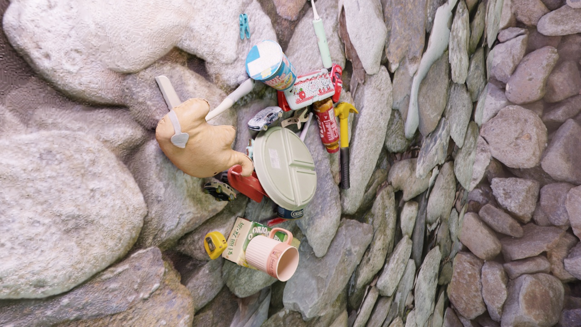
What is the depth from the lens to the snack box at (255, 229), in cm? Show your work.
Edges: (234, 223), (297, 247)
Physical size across the line of sight ~ 18.2 cm
Apparent size = sqrt((297 - 234)**2 + (247 - 223)**2) = 67 px
Focal length ~ 420 px
Distance = focal length * physical size / apparent size = 420 * 18.2 / 67 = 114.1 cm
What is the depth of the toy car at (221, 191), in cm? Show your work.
Edges: (205, 182), (234, 199)
Physical size across the line of sight ~ 7.7 cm
Apparent size = sqrt((234 - 205)**2 + (199 - 182)**2) = 34 px
Distance = focal length * physical size / apparent size = 420 * 7.7 / 34 = 95.1 cm
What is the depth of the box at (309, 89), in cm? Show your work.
Edges: (278, 102), (332, 82)
Physical size across the line of sight ~ 15.7 cm
Apparent size = sqrt((332 - 278)**2 + (102 - 82)**2) = 58 px
Distance = focal length * physical size / apparent size = 420 * 15.7 / 58 = 113.7 cm
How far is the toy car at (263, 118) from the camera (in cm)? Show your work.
Edges: (252, 130), (279, 106)
Physical size across the line of sight ~ 8.8 cm
Apparent size = sqrt((279 - 252)**2 + (130 - 106)**2) = 36 px
Distance = focal length * physical size / apparent size = 420 * 8.8 / 36 = 102.7 cm
